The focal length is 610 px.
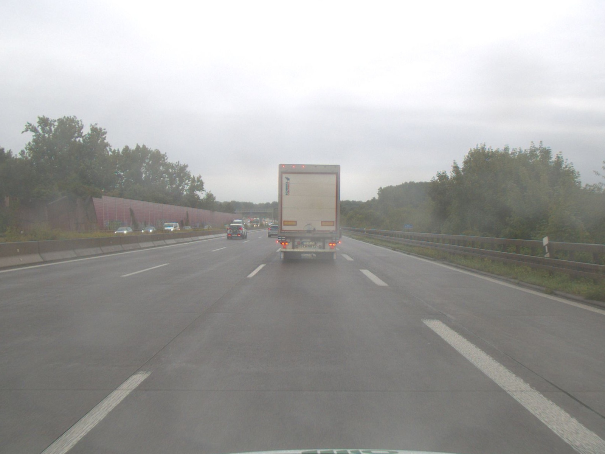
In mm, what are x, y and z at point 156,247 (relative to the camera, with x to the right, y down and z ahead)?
(-9185, 1261, 38708)

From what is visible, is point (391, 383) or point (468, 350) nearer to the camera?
point (391, 383)

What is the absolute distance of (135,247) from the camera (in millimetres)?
37028

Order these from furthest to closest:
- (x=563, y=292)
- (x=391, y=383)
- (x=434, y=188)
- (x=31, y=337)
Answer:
1. (x=434, y=188)
2. (x=563, y=292)
3. (x=31, y=337)
4. (x=391, y=383)

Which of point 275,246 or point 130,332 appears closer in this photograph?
point 130,332

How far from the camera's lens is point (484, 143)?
44807 millimetres

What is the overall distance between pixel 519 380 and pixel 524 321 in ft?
13.8

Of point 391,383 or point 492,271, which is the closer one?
point 391,383

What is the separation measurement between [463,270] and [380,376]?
15.9 meters

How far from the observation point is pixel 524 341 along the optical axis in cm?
823

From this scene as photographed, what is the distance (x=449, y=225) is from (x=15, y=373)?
120 ft

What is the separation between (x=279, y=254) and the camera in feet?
80.9

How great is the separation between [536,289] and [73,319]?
437 inches

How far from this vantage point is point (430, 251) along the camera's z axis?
99.3ft

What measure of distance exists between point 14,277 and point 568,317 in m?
14.6

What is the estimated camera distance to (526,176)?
37.0 metres

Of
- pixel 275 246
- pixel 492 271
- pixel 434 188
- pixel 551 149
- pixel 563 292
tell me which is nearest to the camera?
pixel 563 292

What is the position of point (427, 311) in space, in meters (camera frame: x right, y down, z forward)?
(2.28, 1.46, 11.05)

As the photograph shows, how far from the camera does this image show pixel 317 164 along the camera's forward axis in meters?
24.6

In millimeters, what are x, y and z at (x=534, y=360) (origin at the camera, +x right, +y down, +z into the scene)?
(2707, 1480, 7050)

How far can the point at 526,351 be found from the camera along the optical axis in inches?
298

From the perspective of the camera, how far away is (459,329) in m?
9.22

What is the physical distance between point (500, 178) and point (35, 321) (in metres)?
35.2
